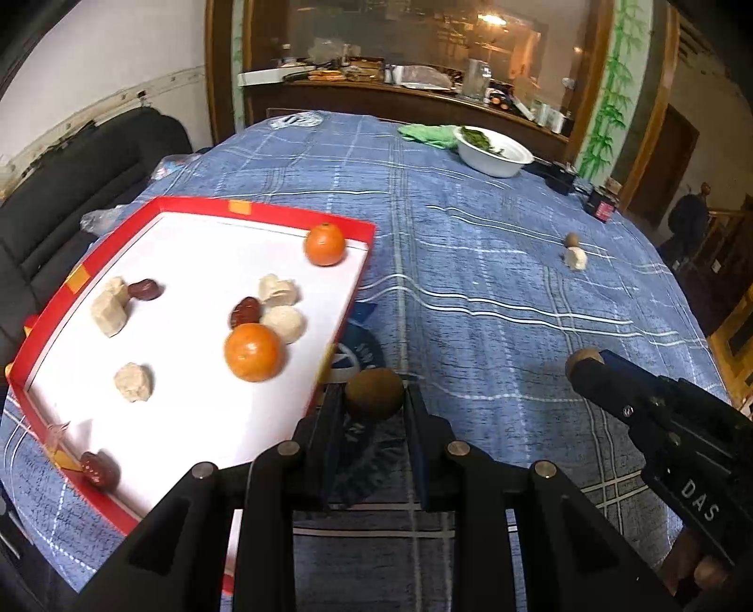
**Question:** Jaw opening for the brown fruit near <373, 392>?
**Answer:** Maybe 2.4cm.

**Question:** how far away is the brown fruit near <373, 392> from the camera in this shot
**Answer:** It's roughly 11.3cm from the lens.

